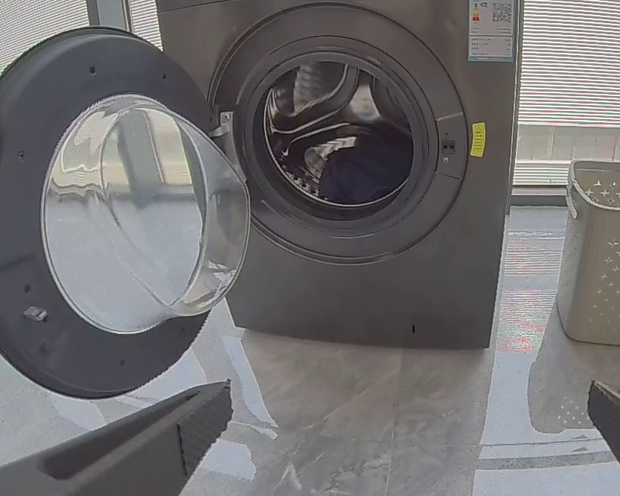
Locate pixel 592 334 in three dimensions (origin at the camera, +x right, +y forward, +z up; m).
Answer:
(0.595, 0.689, -0.210)

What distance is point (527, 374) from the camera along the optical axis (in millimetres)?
697

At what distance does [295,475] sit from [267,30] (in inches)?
28.71

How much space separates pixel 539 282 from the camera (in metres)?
0.92

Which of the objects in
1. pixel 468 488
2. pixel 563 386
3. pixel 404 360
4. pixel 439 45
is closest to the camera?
pixel 439 45

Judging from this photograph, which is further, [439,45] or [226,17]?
[226,17]

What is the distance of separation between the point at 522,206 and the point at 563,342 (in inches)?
26.34

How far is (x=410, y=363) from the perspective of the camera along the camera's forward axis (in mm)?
795

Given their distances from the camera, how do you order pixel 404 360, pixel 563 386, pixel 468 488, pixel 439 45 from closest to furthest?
1. pixel 439 45
2. pixel 468 488
3. pixel 563 386
4. pixel 404 360

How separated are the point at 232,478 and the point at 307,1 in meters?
0.78

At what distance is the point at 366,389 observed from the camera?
76.6cm

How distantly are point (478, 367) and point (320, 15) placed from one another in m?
0.72

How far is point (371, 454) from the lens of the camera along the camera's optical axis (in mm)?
644

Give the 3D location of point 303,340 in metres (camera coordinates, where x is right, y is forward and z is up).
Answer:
(-0.019, 0.907, -0.215)

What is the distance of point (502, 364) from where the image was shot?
737 mm

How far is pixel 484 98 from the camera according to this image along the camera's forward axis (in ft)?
1.62

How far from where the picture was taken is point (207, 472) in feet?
2.17

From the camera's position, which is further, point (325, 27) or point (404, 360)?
point (404, 360)

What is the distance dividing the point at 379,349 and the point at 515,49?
0.66 meters

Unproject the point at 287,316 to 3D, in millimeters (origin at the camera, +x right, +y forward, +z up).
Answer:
(-51, 874, -151)

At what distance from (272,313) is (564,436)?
64.3 cm

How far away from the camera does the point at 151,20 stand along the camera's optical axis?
1.37m

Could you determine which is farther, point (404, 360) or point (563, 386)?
point (404, 360)
